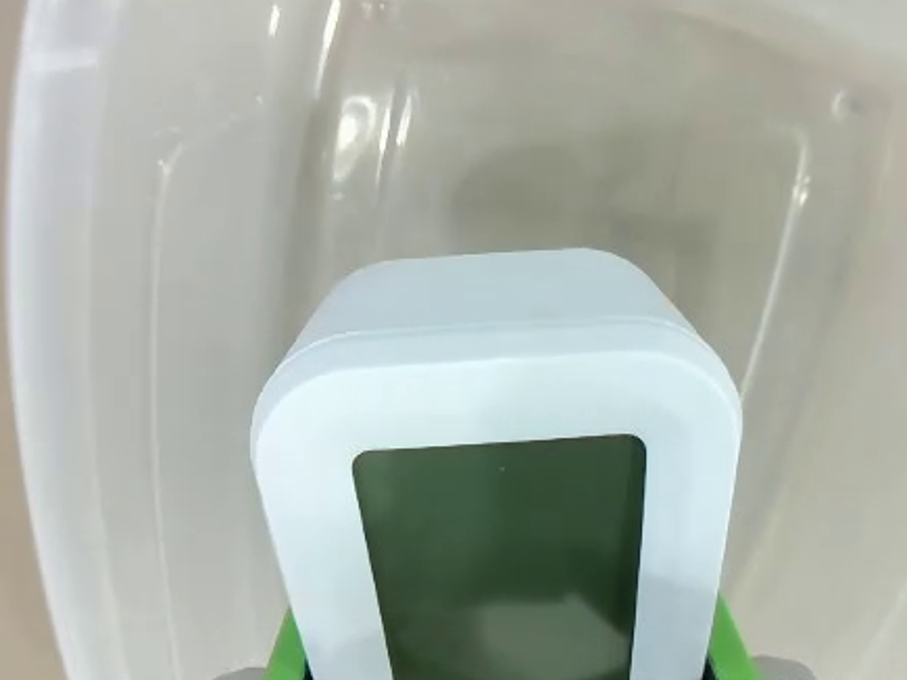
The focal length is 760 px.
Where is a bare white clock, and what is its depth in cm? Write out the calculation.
Pixel: (499, 564)
Edges: (277, 556), (721, 549)
Size in pixels = sqrt((721 - 277)**2 + (556 - 549)**2) = 444 px
Physical size ~ 6.0 cm
Depth = focal length * physical size / size in pixels = 760 * 6.0 / 444 = 10.3 cm
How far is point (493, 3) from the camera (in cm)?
18.2
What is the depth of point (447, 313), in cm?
9.8
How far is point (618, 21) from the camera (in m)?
0.182
